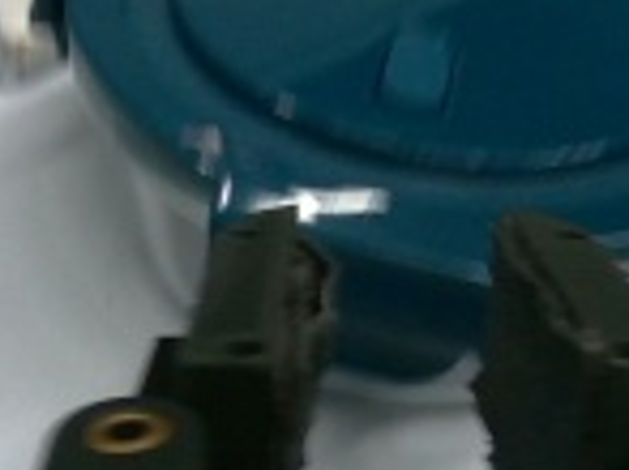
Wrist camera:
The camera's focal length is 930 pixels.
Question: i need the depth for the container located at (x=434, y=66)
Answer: Its depth is about 17.2 centimetres.

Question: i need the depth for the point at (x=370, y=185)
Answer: Its depth is about 14.5 centimetres.

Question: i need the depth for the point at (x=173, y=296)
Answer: Its depth is about 21.6 centimetres.

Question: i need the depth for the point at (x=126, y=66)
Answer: Its depth is about 16.6 centimetres.

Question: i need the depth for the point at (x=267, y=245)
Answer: Its depth is about 9.5 centimetres.

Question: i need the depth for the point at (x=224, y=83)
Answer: Its depth is about 17.3 centimetres.

